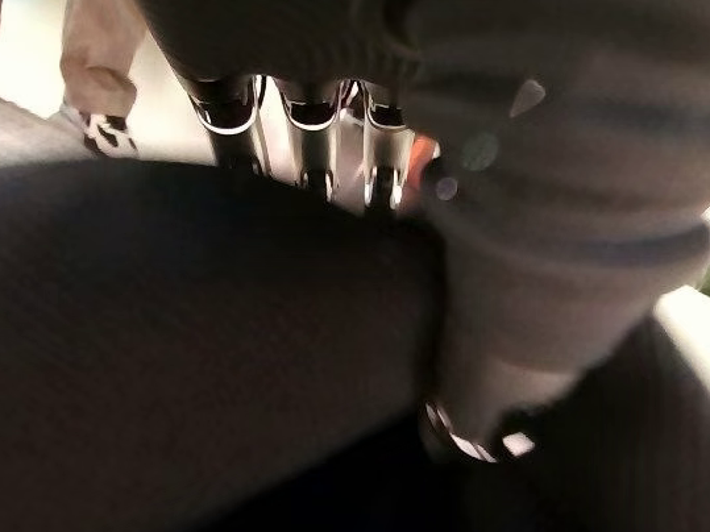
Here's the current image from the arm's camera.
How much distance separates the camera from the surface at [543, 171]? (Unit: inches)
2.1 in
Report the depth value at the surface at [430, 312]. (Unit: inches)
3.0 in
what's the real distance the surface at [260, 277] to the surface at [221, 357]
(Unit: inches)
0.6 in
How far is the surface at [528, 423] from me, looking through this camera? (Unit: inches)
2.9 in
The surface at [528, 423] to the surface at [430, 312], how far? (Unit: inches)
1.0 in
